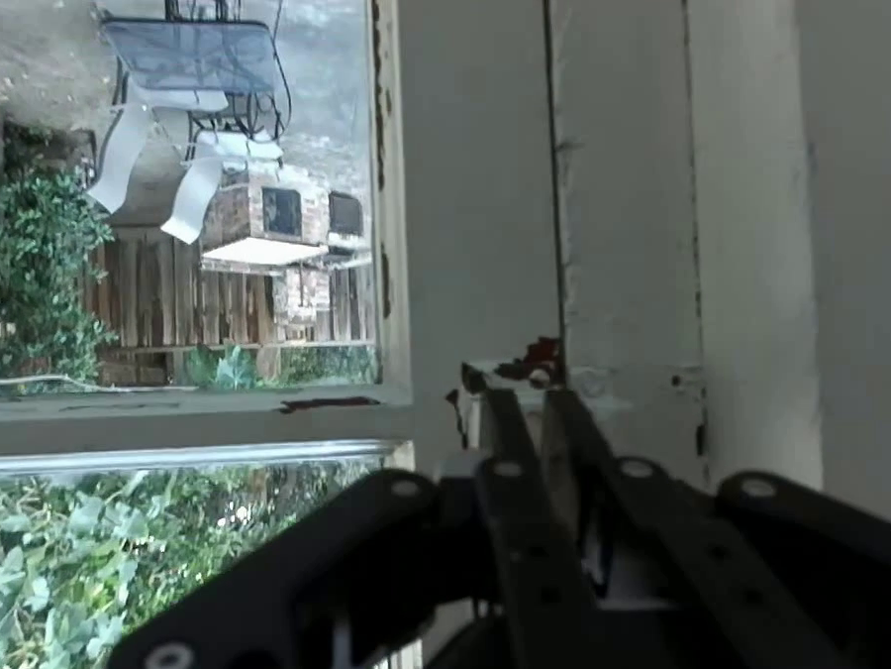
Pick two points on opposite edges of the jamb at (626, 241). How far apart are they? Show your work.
Real span ≈ 4.3 cm
Edges: (561, 245), (694, 238)
Span in the image = sqrt((694 - 561)^2 + (245 - 238)^2) = 133 px
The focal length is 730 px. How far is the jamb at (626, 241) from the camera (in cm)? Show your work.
Distance from the camera = focal length * real span / span in the image = 730 * 4.3 / 133 = 23.6 cm
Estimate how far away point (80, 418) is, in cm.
20.3
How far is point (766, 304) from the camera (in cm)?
19.7
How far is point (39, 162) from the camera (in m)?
4.561
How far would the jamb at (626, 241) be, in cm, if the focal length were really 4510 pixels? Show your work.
Distance from the camera = focal length * real span / span in the image = 4510 * 4.3 / 133 = 145.8 cm
